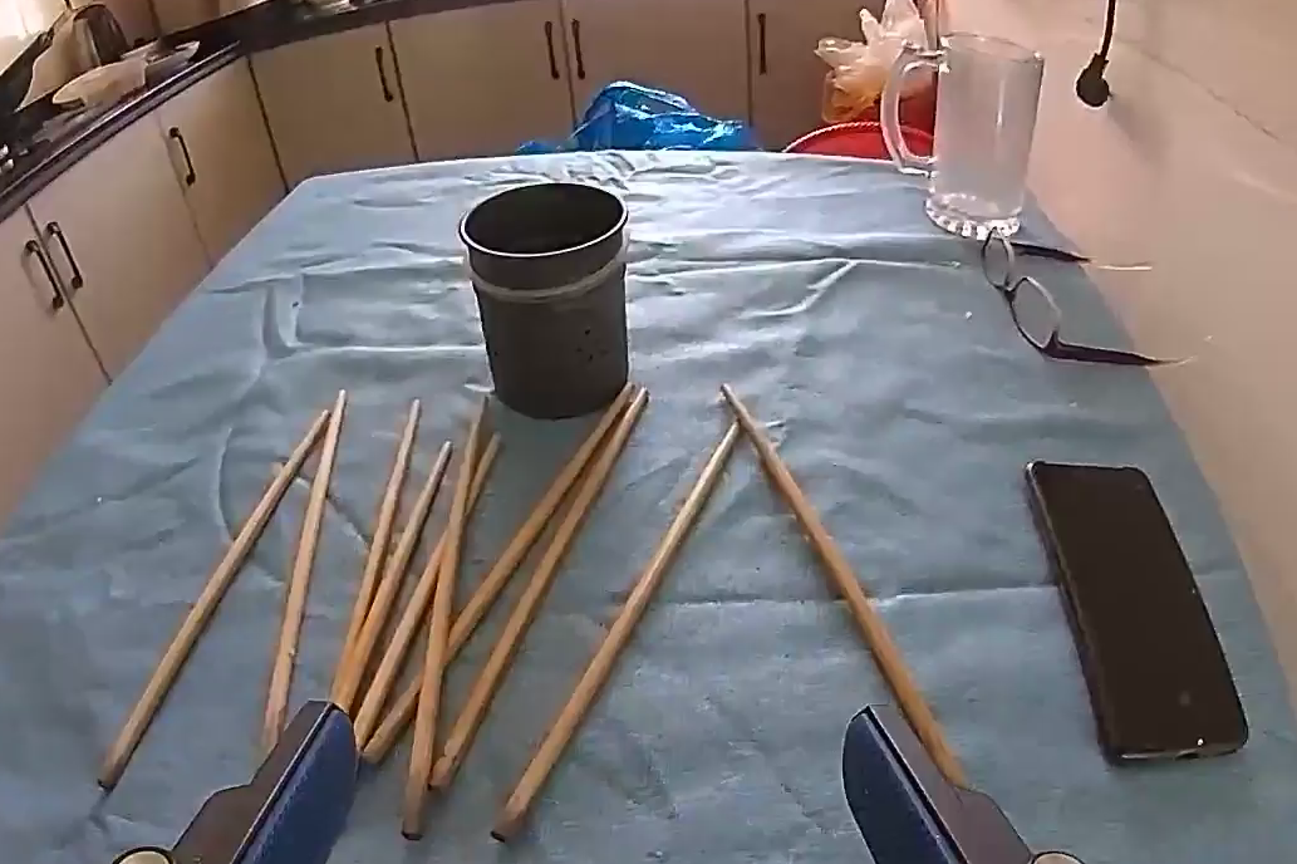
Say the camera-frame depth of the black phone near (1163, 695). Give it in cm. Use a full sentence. From the lens, the black phone near (1163, 695) is about 24.3 cm away.
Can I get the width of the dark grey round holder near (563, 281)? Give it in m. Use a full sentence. To grasp the dark grey round holder near (563, 281), the gripper must open about 0.071 m.
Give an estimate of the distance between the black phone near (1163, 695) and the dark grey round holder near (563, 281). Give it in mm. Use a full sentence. Taking depth into account, the black phone near (1163, 695) and the dark grey round holder near (563, 281) are 315 mm apart.
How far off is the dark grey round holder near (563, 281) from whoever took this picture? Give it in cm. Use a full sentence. From where the picture was taken, the dark grey round holder near (563, 281) is about 33.9 cm away.
